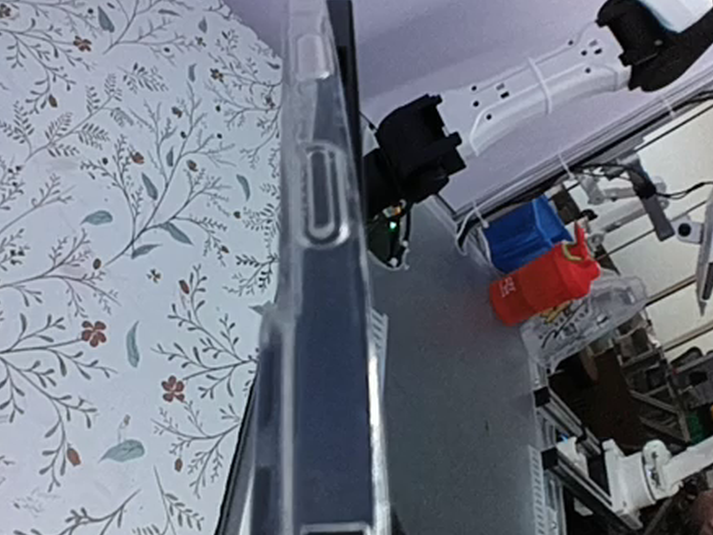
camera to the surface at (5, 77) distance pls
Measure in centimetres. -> roughly 31.9 centimetres
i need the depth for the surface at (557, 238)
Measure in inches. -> roughly 39.5 inches
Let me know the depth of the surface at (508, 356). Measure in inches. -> roughly 32.1 inches
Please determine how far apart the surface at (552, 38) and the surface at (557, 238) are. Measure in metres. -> roughly 0.433 metres
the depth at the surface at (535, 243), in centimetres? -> roughly 87.5 centimetres
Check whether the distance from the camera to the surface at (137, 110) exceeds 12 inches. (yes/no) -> yes
